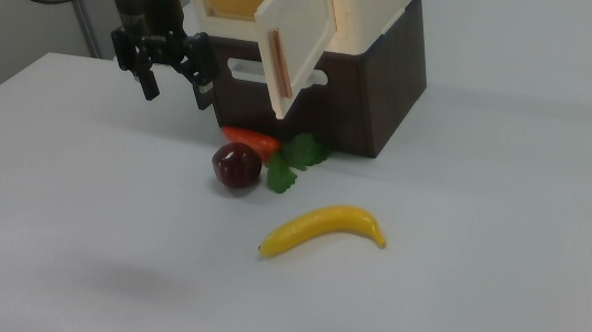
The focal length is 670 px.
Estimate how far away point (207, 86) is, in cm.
87.0
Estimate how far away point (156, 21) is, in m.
0.810
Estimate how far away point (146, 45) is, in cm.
85.4
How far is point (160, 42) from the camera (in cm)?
84.5
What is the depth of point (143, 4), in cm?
79.6
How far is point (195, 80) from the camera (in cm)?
85.1
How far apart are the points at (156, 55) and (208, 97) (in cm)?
8.5
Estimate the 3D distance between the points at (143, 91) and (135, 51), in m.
0.055
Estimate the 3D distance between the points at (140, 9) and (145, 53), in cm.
7.6
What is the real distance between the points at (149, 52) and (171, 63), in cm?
3.9
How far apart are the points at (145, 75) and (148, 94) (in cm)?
2.7
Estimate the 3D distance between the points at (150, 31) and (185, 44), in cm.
4.6
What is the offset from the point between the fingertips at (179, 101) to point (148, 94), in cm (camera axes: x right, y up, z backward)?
-4.4, 0.9, -0.8
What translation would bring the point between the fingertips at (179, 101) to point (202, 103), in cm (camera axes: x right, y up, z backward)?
3.8, -0.4, 3.3
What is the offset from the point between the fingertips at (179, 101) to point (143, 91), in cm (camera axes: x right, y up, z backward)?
-5.0, 1.4, -0.6
